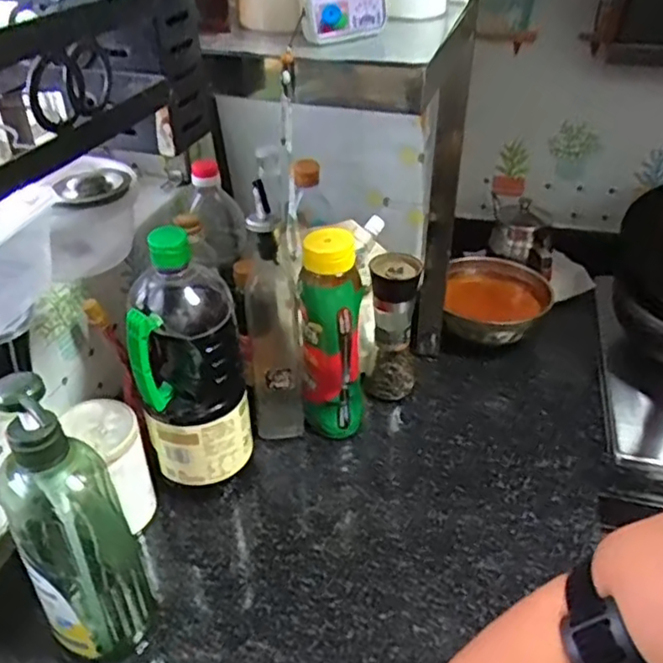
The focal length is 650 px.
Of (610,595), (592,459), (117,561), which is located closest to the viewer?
(610,595)

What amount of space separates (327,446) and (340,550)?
0.475 feet

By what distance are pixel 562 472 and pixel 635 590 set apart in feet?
1.42

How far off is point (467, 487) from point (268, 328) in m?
0.28

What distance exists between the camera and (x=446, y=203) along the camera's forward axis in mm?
786

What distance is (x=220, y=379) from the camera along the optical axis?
621 millimetres

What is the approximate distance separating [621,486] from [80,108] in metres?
0.65

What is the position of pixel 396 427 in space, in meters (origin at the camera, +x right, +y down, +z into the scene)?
(0.079, 0.116, 0.784)

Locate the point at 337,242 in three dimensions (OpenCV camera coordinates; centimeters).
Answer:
(0.6, -9.1, 66.3)

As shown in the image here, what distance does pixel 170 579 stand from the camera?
620mm

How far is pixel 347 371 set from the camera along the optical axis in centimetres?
70.3

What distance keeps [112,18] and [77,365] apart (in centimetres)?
39.5

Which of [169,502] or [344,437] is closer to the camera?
[169,502]

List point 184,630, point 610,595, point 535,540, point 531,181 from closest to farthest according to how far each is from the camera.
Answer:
1. point 610,595
2. point 184,630
3. point 535,540
4. point 531,181

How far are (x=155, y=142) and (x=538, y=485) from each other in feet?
1.73

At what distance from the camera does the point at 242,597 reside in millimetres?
601

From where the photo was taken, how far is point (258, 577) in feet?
2.03

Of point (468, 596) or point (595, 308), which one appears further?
point (595, 308)

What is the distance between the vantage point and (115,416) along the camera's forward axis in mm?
625

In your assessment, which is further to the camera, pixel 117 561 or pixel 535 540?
pixel 535 540

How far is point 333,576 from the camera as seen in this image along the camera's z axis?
61.7 cm

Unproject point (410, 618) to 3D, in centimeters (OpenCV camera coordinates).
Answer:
(7.1, 25.8, 58.3)

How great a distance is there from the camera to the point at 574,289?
105.8 centimetres
